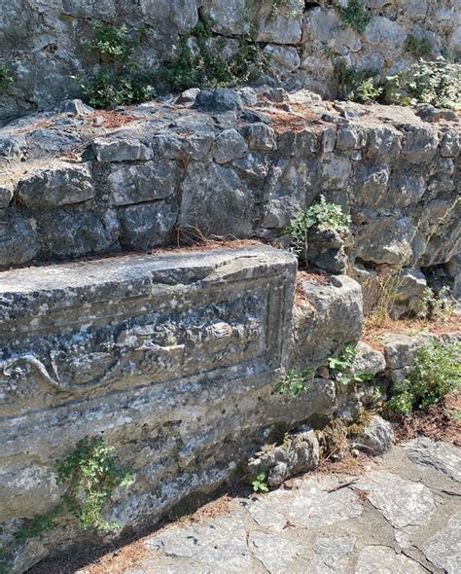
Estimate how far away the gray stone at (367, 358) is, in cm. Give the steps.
Opposite edges: (362, 341), (362, 374)
Real span ≈ 20.3 cm
Apparent span = 374 − 341 = 33 px
Focal length ≈ 560 px
Distance = focal length × real span ÷ apparent span = 560 × 20.3 ÷ 33 = 344.5 cm
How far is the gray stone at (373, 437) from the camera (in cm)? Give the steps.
Opposite edges: (381, 416), (358, 450)
Real span ≈ 24.5 cm
Apparent span = √((381 − 358)² + (450 − 416)²) = 41 px
Distance = focal length × real span ÷ apparent span = 560 × 24.5 ÷ 41 = 334.6 cm
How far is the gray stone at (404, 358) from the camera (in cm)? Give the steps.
Opposite edges: (414, 336), (393, 384)
Real span ≈ 34.6 cm
Apparent span = √((414 − 393)² + (384 − 336)²) = 52 px
Distance = focal length × real span ÷ apparent span = 560 × 34.6 ÷ 52 = 372.6 cm
